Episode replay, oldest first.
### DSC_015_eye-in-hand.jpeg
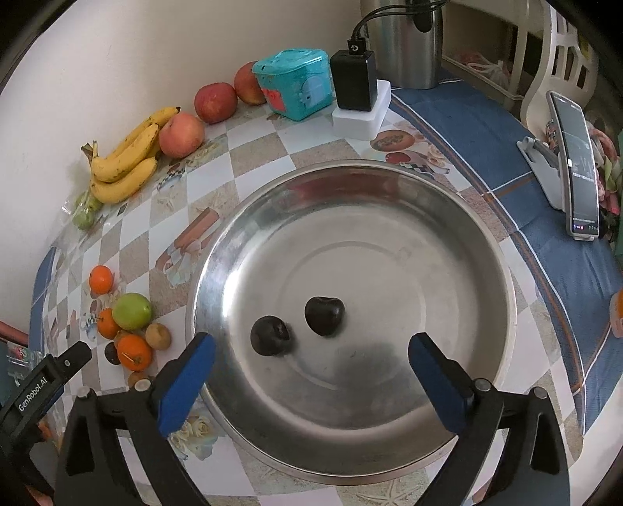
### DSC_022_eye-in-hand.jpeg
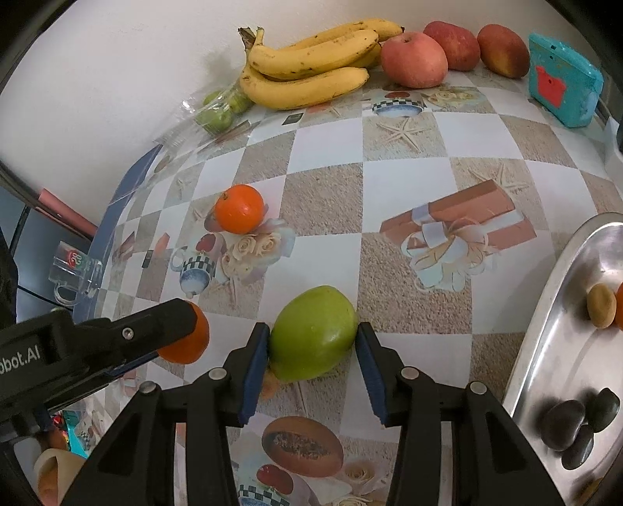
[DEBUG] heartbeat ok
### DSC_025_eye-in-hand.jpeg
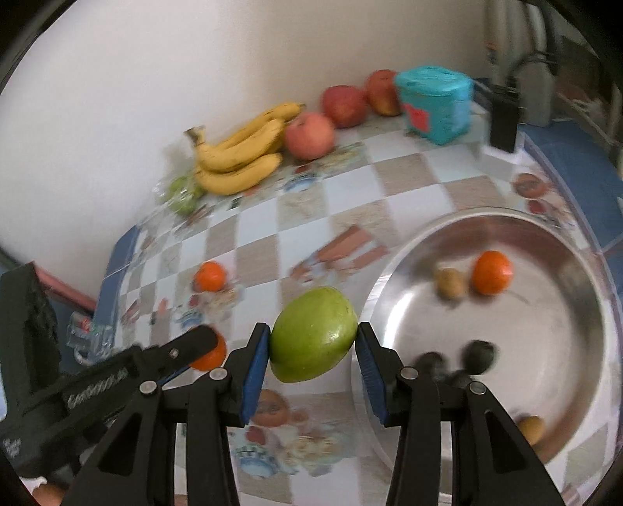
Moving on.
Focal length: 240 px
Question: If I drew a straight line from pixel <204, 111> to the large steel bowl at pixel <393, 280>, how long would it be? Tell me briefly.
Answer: Straight line: 17.8 inches.

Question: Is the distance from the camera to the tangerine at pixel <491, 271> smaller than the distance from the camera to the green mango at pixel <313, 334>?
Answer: no

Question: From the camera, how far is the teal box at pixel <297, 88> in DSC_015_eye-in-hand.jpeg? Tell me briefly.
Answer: Around 8.9 inches.

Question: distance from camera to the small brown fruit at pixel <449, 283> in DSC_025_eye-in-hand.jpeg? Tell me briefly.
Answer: Close to 6.5 inches.

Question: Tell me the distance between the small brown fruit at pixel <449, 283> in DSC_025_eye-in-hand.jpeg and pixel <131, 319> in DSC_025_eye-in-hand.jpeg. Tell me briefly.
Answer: The distance is about 21.0 inches.

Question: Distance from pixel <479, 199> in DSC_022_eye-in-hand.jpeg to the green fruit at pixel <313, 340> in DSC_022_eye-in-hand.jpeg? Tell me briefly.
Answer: About 5.3 inches, straight-line.

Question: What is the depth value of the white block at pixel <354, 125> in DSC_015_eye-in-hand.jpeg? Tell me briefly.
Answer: It's roughly 8.8 inches from the lens.

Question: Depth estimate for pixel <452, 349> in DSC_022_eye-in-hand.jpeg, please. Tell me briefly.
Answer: Somewhere near 4.1 inches.

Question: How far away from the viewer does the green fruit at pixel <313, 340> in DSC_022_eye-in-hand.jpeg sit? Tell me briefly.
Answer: Its depth is about 4.1 inches.

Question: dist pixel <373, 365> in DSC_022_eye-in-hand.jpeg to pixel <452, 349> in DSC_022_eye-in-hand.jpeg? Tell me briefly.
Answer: I get 2.2 inches.

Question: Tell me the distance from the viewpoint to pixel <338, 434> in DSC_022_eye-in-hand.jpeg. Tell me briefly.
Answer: About 4.3 inches.

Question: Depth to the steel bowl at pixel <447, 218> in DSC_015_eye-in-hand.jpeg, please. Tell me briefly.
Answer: The camera is 6.3 inches from the steel bowl at pixel <447, 218> in DSC_015_eye-in-hand.jpeg.

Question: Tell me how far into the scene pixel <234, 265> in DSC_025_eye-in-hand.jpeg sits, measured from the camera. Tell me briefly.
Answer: Its depth is about 11.9 inches.

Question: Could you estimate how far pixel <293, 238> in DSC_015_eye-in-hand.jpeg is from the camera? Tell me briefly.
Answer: Looks like 8.0 inches.

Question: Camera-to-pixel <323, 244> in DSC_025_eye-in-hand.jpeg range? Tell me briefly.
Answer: Roughly 10.1 inches.

